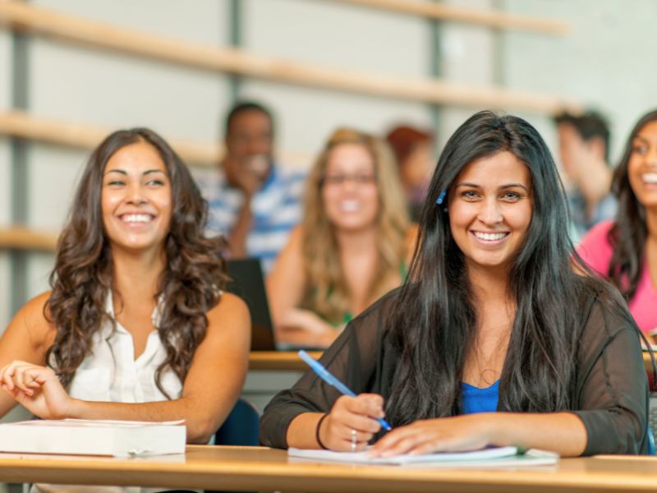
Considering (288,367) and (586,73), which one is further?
(586,73)

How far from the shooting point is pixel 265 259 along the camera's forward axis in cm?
956

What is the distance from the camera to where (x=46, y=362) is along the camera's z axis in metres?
4.74

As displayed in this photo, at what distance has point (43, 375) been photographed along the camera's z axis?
3.82 meters

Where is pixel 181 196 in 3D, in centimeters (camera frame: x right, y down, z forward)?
(-35, -12, 497)

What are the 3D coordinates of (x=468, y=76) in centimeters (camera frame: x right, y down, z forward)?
(81, -98, 1196)

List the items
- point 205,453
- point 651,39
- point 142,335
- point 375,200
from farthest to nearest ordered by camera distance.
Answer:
point 651,39, point 375,200, point 142,335, point 205,453

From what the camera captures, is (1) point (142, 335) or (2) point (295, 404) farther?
(1) point (142, 335)

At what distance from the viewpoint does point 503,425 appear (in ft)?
9.93

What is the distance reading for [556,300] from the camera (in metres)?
3.75

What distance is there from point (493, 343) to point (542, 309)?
147mm

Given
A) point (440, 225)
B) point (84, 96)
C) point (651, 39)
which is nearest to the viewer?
point (440, 225)

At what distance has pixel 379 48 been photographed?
1170 centimetres

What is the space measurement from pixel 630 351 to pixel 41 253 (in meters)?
5.92

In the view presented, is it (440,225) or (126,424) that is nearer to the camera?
(126,424)

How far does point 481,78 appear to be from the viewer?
11982mm

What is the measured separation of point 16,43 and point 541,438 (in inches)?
245

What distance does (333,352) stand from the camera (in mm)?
3938

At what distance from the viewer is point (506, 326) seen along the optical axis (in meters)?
3.88

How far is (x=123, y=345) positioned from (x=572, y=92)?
7.25m

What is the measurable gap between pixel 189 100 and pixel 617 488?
26.6ft

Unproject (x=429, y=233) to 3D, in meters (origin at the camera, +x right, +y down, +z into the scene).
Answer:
(0.19, -0.02, 3.97)

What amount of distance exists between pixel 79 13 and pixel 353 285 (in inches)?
109
